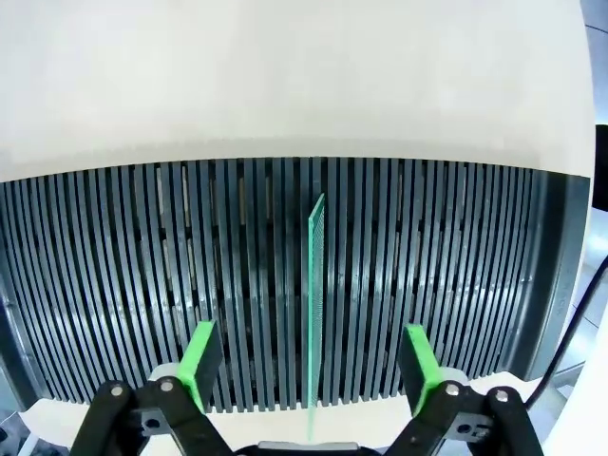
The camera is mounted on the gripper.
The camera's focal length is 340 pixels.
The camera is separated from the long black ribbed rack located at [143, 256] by 7.4 inches.
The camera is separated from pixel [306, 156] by 8.2 inches.
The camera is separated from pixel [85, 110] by 7.1 inches.
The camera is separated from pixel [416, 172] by 7.8 inches.
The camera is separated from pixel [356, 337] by 8.9 inches.
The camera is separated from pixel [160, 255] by 7.5 inches.
